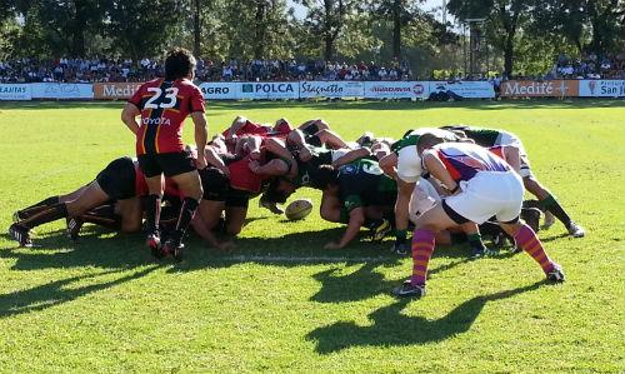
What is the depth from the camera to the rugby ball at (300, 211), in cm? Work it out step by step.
Opposite edges: (284, 209), (312, 209)
True span parallel to the image plane: about 34.1 cm
Span in the image = 312 - 284 = 28 px
Focal length: about 740 px
Distance = focal length * true span / span in the image = 740 * 34.1 / 28 = 901.2 cm
